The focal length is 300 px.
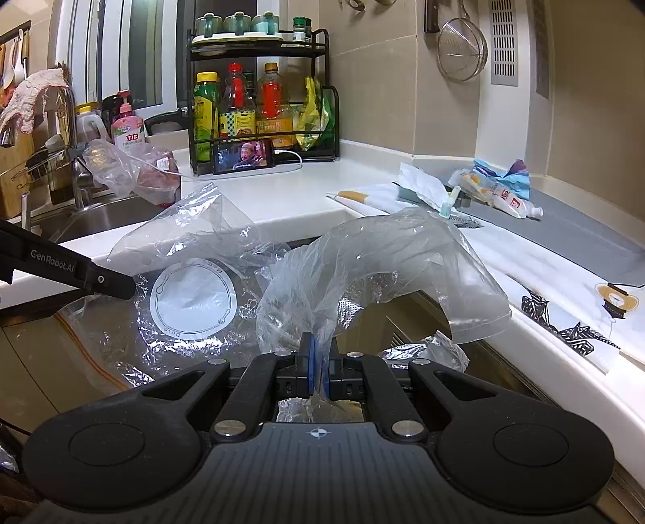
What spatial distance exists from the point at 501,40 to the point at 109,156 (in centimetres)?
99.8

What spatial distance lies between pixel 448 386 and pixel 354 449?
4.0cm

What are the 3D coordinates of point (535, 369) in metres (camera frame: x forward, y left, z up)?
(0.189, -0.175, -0.081)

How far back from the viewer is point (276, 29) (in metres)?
0.642

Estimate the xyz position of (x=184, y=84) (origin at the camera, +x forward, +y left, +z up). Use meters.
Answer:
(0.775, 0.439, 0.601)

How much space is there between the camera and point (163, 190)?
67.7cm

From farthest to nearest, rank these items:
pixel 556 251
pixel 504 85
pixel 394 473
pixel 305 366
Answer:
pixel 504 85 > pixel 556 251 > pixel 305 366 > pixel 394 473

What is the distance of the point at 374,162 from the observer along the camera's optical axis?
0.716 m

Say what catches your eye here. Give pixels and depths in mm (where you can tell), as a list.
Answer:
- crumpled clear wrapper (387, 262)
- phone (244, 156): 731 mm
- bottle rack (262, 97): 728 mm
- bag (190, 290)

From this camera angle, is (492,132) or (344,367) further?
(492,132)

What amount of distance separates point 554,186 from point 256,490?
0.871 m

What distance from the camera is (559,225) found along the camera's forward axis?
16.12 inches

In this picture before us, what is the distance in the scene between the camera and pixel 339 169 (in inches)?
28.83

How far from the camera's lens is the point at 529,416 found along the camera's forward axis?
5.2cm

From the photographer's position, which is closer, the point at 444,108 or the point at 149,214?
the point at 444,108

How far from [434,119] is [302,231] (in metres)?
0.426

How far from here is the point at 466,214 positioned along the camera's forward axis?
411 mm

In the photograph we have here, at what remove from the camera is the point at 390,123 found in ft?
2.096
